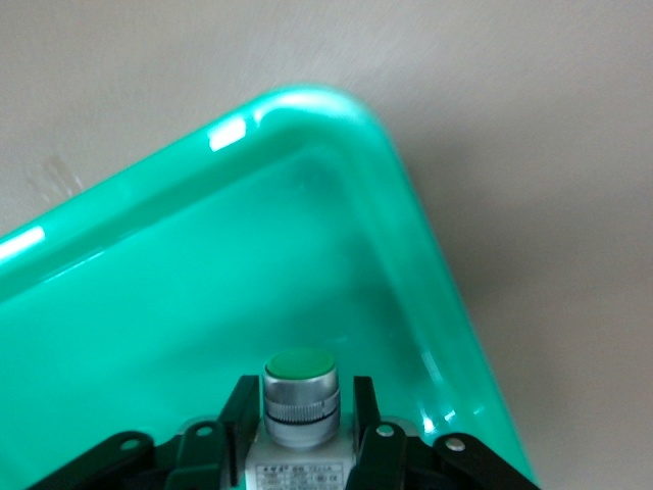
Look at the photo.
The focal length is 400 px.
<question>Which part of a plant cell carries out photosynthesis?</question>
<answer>The chloroplast</answer>
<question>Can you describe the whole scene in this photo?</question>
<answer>A shiny green plastic tray with rounded corners sits on a plain beige-grey surface. At the bottom edge, a gripper with black jaws and a silver, green-topped cylindrical part reaches into view over the tray.</answer>
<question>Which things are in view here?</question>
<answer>A green tray, a black-and-silver gripper, a pale surface</answer>
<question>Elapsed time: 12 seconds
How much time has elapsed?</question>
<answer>12 seconds have elapsed.</answer>
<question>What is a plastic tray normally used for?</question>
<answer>It is normally used for holding or carrying items.</answer>
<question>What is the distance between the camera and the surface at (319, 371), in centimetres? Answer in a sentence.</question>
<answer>The distance between the camera and the surface at (319, 371) comes out to 13.8 centimeters.</answer>
